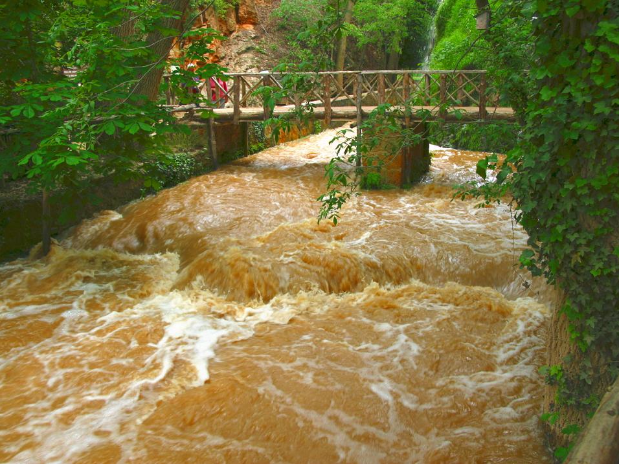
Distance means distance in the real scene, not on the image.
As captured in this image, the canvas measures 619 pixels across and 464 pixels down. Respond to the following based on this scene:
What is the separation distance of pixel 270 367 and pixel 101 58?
4.01 m

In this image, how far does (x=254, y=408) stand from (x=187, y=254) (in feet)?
12.4

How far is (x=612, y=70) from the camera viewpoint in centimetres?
258

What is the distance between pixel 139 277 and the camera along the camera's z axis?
7.13 metres

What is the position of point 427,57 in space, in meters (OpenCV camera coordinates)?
(4.85, -7.15, 21.06)

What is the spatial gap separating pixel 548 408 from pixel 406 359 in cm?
161

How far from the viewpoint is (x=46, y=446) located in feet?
12.7

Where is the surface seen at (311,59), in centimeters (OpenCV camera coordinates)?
(1, -110, 324)

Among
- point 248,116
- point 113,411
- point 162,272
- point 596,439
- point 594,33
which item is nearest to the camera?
point 596,439

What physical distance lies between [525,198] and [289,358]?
112 inches

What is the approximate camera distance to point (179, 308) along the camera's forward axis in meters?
6.20

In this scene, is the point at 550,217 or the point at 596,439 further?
the point at 550,217

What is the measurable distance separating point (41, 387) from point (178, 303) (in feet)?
6.42

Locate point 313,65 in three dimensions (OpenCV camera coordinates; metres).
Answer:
(0.03, -1.07, 3.28)

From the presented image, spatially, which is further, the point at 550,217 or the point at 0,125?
the point at 0,125

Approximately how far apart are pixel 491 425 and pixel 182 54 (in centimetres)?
572

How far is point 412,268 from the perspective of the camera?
6.96 meters

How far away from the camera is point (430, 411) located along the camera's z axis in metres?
4.26

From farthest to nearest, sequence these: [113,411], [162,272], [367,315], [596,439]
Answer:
1. [162,272]
2. [367,315]
3. [113,411]
4. [596,439]

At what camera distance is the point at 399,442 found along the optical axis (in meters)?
3.92

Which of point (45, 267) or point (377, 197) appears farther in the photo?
point (377, 197)

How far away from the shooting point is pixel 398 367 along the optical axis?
192 inches

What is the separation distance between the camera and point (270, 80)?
434 inches
